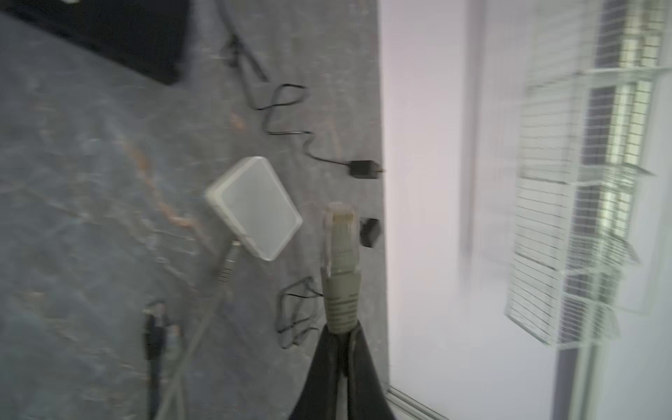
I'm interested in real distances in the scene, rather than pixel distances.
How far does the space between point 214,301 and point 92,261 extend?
110 mm

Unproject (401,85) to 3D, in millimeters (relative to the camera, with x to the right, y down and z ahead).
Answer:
(138, -242, 527)

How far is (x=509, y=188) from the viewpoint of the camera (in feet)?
1.52

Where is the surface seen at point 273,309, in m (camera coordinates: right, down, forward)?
(-0.090, 0.139, 0.324)

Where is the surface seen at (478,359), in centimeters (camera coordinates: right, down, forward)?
(33.3, 35.5, 56.5)

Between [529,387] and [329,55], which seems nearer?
[329,55]

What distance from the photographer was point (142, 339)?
8.15 inches

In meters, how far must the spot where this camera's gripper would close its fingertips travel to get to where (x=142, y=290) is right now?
0.20

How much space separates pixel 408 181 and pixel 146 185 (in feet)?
1.61

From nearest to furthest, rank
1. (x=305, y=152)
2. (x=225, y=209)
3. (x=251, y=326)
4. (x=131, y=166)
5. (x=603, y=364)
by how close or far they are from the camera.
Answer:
(x=131, y=166) → (x=225, y=209) → (x=251, y=326) → (x=305, y=152) → (x=603, y=364)

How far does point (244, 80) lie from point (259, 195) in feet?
0.40

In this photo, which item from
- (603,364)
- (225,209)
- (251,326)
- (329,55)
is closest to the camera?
(225,209)

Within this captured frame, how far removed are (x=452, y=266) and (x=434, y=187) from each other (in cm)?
18.0

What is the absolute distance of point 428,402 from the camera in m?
0.67

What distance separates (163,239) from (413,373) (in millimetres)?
736

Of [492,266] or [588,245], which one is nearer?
[588,245]

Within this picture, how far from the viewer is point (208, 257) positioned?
24.7 centimetres

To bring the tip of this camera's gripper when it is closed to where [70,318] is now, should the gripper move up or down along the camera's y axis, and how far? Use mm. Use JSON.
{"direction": "down", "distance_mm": 30}

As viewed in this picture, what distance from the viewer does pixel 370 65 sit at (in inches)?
18.95

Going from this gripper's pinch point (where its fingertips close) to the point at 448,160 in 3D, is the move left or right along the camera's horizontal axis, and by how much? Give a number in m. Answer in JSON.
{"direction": "right", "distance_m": 0.236}

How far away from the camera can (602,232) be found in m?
0.38

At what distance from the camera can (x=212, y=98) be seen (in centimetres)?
24.0

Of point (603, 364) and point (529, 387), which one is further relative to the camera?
point (529, 387)

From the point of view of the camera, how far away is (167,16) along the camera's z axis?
0.18 metres

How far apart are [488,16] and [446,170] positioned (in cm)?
26.7

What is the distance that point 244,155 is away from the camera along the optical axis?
0.27 meters

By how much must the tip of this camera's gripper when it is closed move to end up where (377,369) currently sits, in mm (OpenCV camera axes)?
(102, 363, 529)
